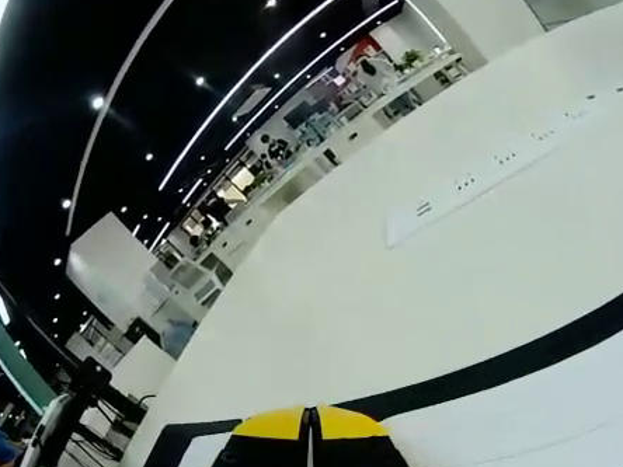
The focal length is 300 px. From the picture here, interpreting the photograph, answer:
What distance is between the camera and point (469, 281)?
14.0 centimetres

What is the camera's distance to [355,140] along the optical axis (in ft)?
6.69

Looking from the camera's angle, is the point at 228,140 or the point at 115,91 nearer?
the point at 115,91

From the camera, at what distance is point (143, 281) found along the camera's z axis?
3.77m

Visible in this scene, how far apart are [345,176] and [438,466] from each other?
0.60 meters

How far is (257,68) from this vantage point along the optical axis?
14.786 ft

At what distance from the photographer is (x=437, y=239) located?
0.635 ft

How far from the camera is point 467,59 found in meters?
2.04

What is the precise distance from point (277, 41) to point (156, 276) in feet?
13.56

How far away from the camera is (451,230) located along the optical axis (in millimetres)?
189

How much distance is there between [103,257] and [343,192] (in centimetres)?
441.7

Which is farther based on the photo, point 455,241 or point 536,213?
point 455,241

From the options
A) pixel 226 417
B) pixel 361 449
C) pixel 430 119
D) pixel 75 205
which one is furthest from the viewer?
pixel 75 205

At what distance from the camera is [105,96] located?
2178 mm

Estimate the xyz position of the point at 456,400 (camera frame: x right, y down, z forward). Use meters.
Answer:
(0.054, 0.058, 0.086)

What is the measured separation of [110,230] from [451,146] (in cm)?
499.7

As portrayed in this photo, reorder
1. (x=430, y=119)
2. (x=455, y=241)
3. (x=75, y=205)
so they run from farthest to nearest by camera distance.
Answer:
1. (x=75, y=205)
2. (x=430, y=119)
3. (x=455, y=241)

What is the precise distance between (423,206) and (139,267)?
4.55m

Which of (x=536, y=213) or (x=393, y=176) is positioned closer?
(x=536, y=213)

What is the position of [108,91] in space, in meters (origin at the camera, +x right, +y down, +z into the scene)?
(-1.931, -1.489, 2.165)

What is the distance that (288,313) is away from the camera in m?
0.28

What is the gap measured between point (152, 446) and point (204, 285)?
2.87 metres

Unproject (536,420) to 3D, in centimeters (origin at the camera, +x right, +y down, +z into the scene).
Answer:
(6.8, 5.1, 5.5)
